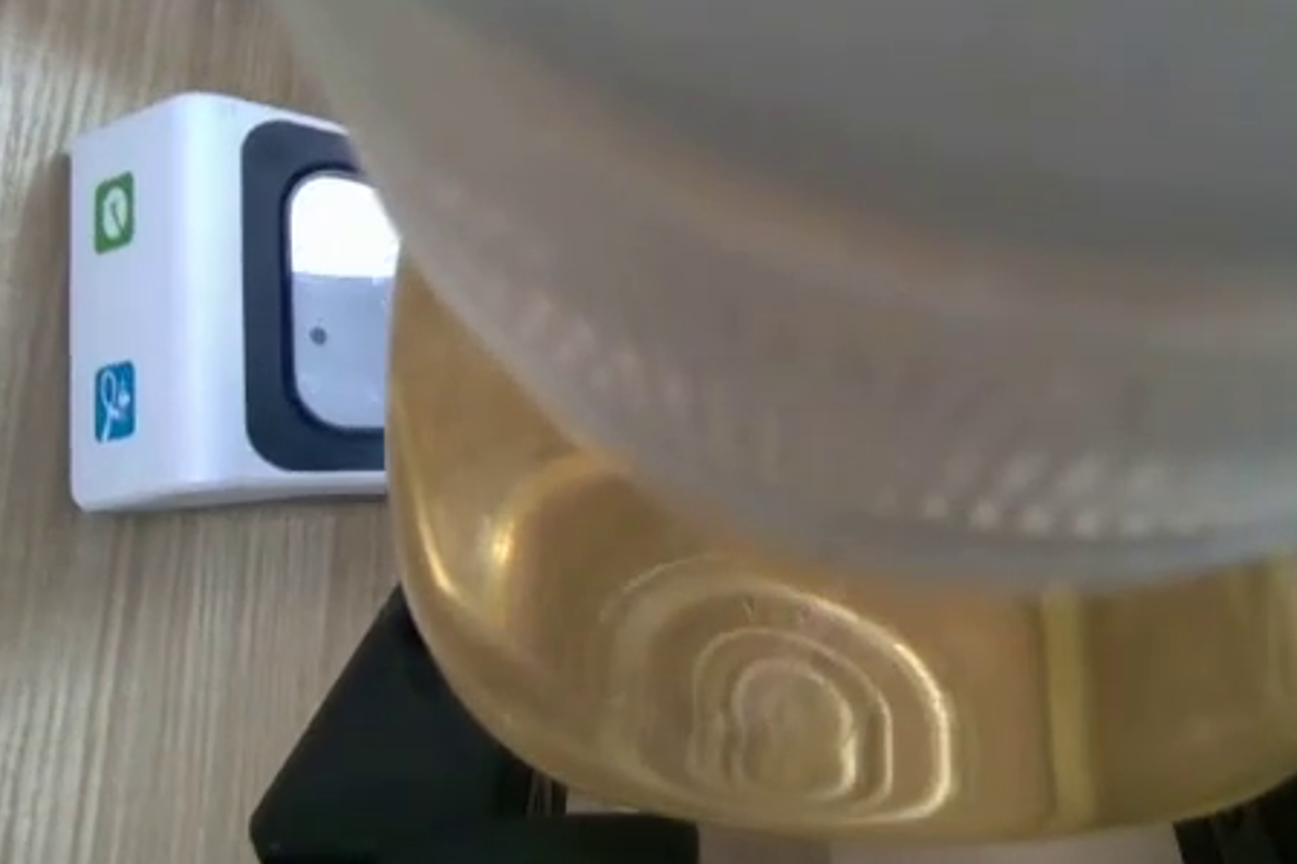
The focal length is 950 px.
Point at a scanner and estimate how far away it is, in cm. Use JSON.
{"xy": [220, 299], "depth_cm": 21.0}
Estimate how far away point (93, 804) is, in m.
0.222
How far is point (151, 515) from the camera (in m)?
0.240
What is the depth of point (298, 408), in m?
0.219
